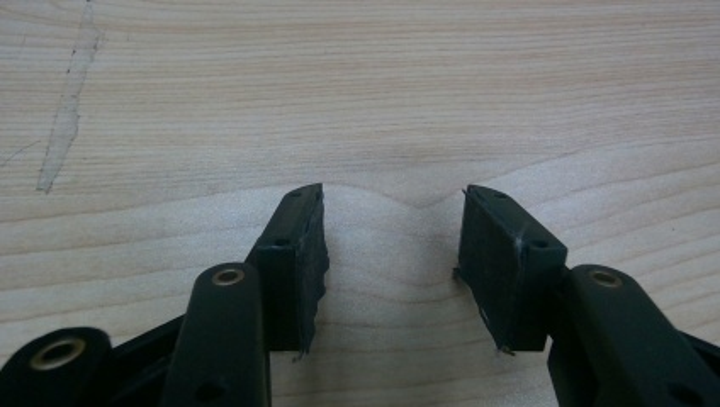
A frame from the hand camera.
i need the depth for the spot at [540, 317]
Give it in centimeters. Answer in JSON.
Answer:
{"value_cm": 7.3}
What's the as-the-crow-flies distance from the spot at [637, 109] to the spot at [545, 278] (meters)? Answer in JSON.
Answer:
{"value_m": 0.103}
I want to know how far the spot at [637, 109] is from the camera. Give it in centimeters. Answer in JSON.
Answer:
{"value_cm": 13.3}
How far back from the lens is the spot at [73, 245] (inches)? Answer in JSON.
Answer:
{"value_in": 4.3}
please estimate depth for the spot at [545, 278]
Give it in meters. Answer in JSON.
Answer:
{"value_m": 0.070}
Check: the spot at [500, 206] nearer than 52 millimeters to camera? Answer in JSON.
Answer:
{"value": false}
